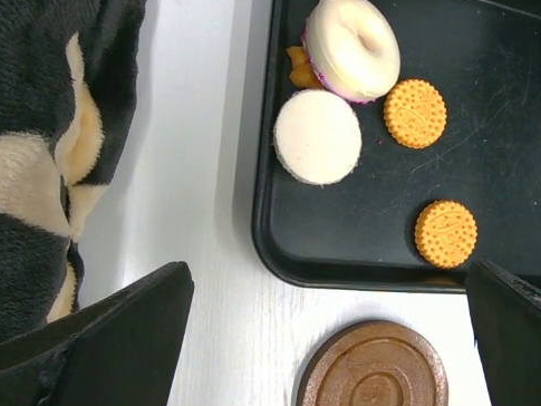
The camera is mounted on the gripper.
Robot, how far are your fingertips from the black rectangular tray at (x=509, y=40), in inches? A rough figure will do.
12 in
How far the fingers are from the round cookie at (x=446, y=229), in inches? A rough figure will do.
8 in
